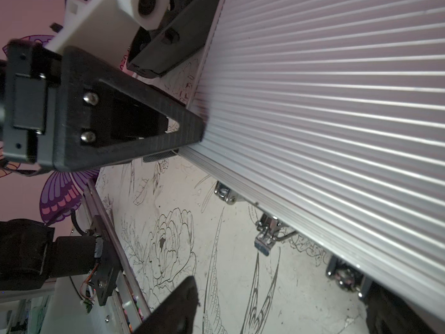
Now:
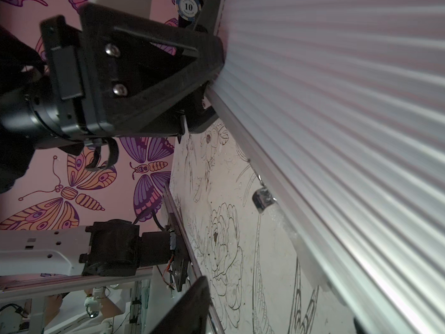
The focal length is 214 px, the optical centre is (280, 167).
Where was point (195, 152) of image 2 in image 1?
hidden
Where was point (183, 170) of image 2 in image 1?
[120, 169]
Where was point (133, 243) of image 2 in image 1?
[43, 249]
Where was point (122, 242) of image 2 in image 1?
[29, 247]
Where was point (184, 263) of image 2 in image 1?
[114, 273]
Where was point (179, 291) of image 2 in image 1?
[103, 304]
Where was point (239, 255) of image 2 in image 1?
[192, 260]
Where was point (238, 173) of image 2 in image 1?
[198, 180]
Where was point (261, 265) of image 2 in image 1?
[217, 269]
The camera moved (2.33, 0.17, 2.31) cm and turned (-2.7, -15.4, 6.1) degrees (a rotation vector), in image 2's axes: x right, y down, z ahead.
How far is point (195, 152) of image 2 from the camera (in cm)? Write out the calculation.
Match in image 1: hidden, so can't triangulate
Depth ≈ 42.5 cm
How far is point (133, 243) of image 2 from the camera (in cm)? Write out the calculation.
Match in image 1: (43, 249)
Lens distortion: small, but non-square pixels can throw off triangulation
Depth ≈ 40.7 cm
